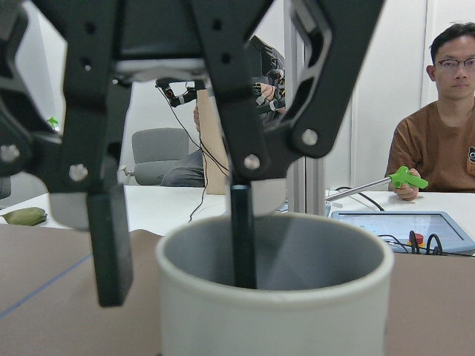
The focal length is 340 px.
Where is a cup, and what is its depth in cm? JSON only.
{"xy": [320, 297], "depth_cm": 8.8}
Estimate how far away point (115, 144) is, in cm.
11.5
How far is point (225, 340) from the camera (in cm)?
9.2
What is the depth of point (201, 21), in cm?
9.7
